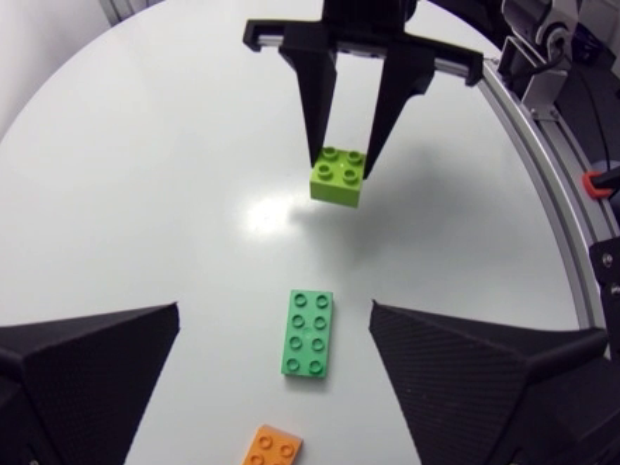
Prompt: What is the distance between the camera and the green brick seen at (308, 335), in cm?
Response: ~21.8 cm

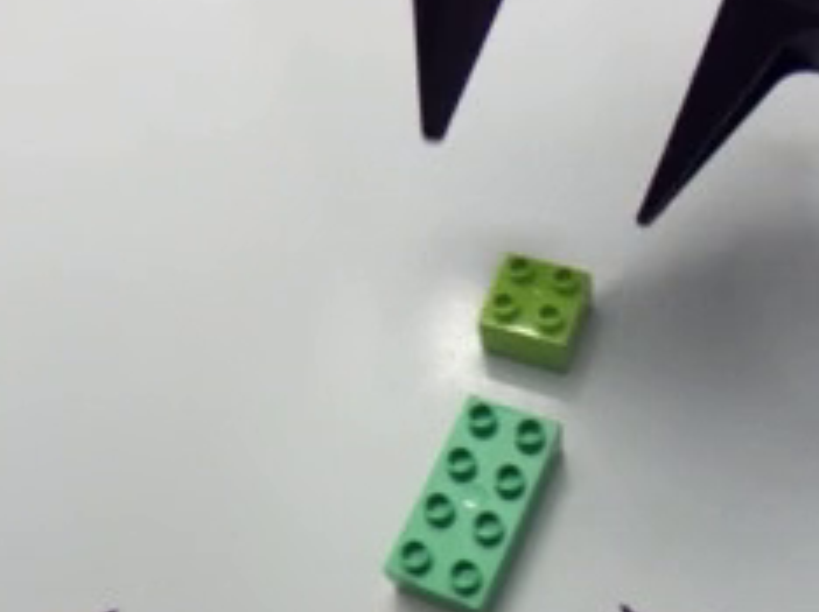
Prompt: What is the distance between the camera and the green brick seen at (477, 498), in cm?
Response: ~23.4 cm

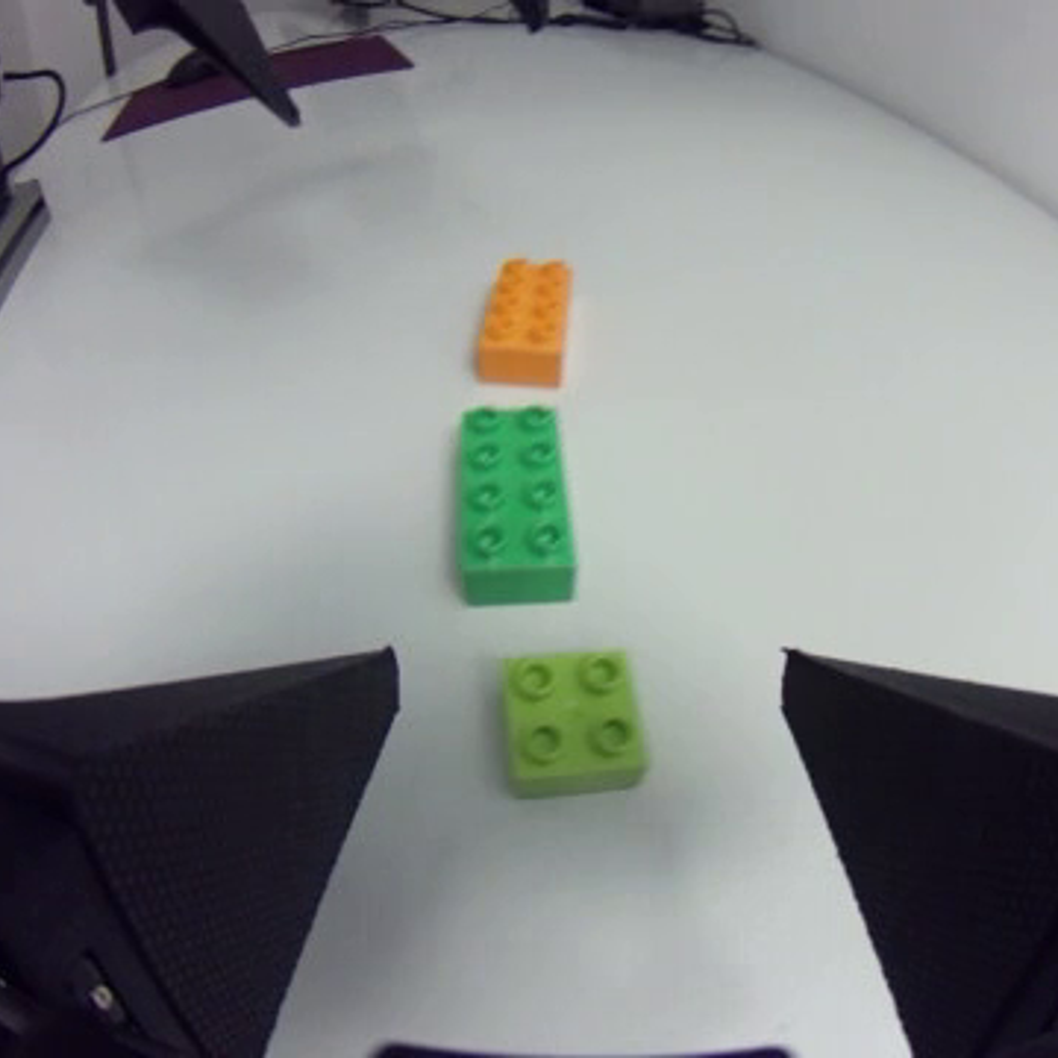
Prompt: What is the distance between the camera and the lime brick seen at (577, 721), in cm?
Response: ~15.2 cm

